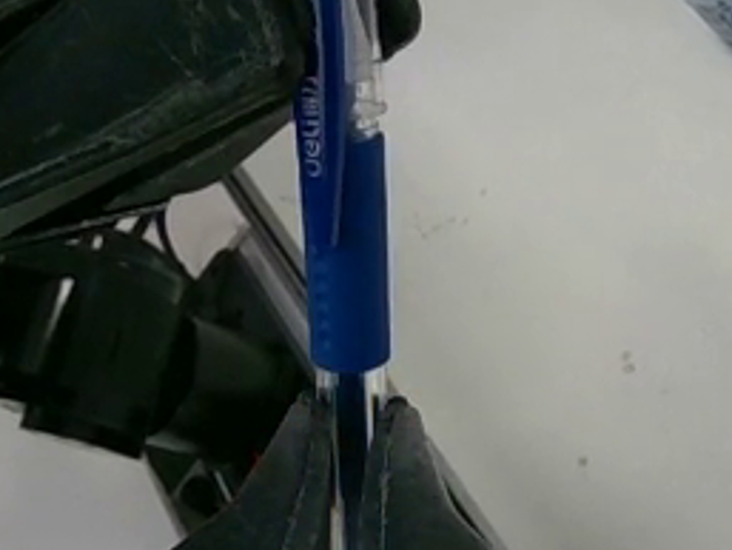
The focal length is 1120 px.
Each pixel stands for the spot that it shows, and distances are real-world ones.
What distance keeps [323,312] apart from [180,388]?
1.172 feet

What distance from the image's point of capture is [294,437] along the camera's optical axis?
0.129 meters

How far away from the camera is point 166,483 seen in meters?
0.572

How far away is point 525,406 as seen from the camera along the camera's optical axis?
0.438m

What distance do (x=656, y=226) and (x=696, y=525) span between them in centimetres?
11.6

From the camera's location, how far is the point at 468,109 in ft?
1.706

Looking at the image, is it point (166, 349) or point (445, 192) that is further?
point (445, 192)

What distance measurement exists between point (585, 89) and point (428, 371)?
13.7 cm

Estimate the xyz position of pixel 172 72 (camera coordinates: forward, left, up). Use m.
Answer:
(0.131, 0.022, 0.024)

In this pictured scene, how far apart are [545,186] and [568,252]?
3.6 cm

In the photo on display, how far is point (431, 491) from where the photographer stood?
11.0 cm

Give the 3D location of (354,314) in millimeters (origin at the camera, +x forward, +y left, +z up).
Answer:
(134, 1, -5)

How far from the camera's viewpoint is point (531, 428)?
0.432m

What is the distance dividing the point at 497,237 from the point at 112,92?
35.2 centimetres

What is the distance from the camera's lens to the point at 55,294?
44.2cm

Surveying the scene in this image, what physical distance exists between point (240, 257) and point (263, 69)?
1.554ft

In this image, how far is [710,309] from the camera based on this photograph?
0.394m

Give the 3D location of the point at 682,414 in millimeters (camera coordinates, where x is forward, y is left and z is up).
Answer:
(387, -111, -49)

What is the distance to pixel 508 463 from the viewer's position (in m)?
0.434
